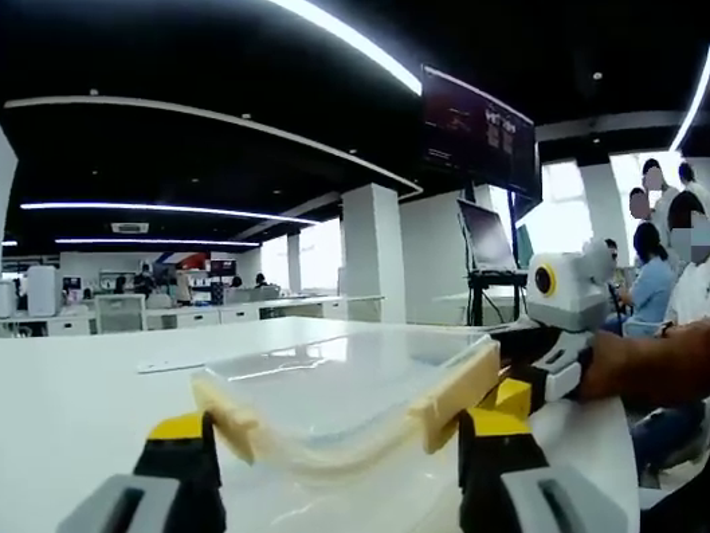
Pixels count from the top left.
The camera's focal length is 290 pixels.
**Tell me how far into the scene pixel 391,65 sits, measured from the camera. (in feet) Number only.**
6.0

**Checking: how far is pixel 548,207 from my camera right now? (in feet) Number only.**
12.2

**How far into the scene is pixel 422,279, counting from the camera? (in feet) Number only.**
16.4

**Depth-wise, how much farther is pixel 232,234 than pixel 546,141? (in feet) Number only.**
8.7

